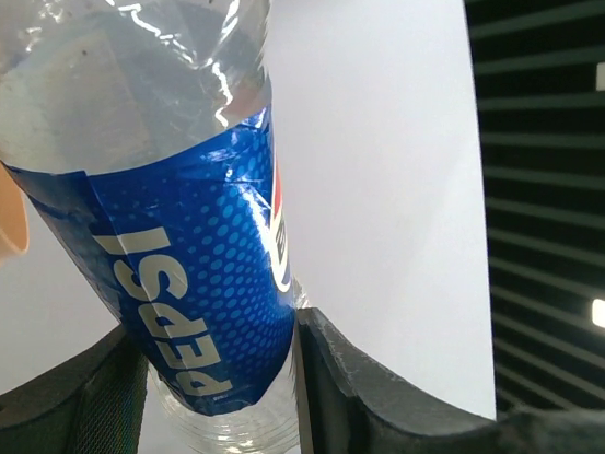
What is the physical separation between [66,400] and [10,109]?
0.048m

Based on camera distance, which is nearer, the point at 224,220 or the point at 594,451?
the point at 594,451

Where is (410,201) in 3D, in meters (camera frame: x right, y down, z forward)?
(0.167, -0.039, 0.763)

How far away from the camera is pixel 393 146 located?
73.0 cm

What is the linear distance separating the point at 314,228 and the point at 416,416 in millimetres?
623

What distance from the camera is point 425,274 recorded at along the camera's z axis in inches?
31.49

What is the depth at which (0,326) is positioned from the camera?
1.727 feet

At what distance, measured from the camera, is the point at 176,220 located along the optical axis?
3.21 inches

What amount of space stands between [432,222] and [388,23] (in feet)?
1.025

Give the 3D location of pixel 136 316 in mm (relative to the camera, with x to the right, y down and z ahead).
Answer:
(-34, 19, 94)

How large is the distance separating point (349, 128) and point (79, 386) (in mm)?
642

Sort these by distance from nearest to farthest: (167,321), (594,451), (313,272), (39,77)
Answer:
(594,451) < (39,77) < (167,321) < (313,272)

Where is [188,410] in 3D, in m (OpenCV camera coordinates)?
(-0.030, 0.049, 0.122)

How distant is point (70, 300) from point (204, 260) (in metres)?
0.551

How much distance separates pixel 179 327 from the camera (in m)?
0.097

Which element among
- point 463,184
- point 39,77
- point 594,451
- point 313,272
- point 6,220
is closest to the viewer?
point 594,451

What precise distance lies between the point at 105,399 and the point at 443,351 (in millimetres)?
836

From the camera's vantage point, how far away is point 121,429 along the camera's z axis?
96mm

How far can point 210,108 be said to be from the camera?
0.261ft

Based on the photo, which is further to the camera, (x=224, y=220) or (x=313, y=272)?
(x=313, y=272)

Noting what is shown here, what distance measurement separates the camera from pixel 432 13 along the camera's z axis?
0.723m

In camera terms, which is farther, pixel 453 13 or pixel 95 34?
pixel 453 13

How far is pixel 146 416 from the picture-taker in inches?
24.70
